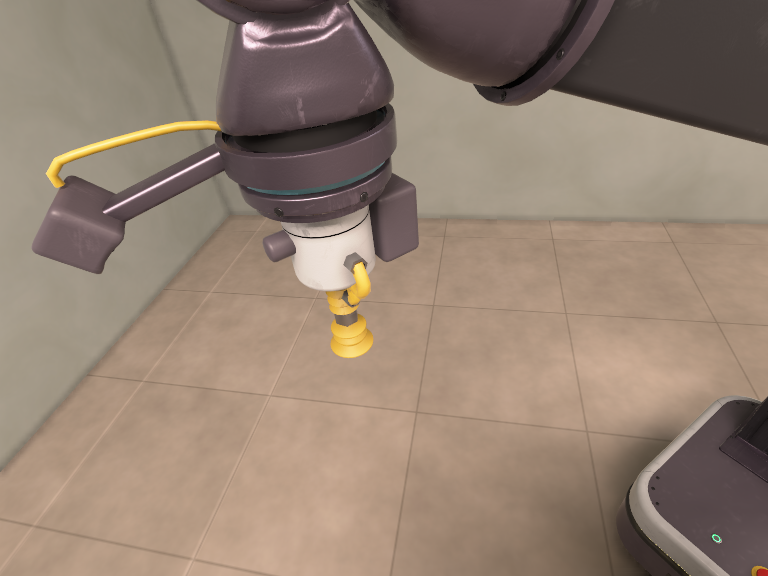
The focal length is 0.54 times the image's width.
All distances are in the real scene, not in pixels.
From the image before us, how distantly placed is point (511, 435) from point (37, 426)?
1.859 metres

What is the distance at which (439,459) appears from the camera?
57.72 inches

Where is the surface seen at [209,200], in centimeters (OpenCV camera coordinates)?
(-111.9, -56.1, 274.0)

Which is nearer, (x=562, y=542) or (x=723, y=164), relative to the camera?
(x=562, y=542)

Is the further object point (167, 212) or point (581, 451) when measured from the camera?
point (167, 212)

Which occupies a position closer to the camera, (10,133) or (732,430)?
(732,430)

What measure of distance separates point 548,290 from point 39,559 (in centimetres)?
217.9

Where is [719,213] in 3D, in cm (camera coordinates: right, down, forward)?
(181.3, -40.3, 231.0)

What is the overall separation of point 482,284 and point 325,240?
2.034 meters

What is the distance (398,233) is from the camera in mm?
202

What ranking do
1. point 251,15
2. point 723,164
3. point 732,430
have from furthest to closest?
point 723,164 → point 732,430 → point 251,15

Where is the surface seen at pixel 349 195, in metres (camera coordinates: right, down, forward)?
(-0.013, -0.034, 0.156)

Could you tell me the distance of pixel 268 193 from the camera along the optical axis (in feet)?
0.508

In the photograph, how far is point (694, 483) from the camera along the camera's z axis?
109.0 cm

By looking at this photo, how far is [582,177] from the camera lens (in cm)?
232.8

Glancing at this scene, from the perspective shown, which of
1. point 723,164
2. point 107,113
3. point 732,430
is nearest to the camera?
point 732,430

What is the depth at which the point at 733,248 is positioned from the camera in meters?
2.171

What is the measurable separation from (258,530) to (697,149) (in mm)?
2558

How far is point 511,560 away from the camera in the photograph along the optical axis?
3.990 ft

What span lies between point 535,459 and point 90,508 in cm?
151.6

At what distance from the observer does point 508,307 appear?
200.1 cm

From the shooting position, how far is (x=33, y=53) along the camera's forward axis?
64.25 inches

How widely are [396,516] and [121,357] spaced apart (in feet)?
4.850
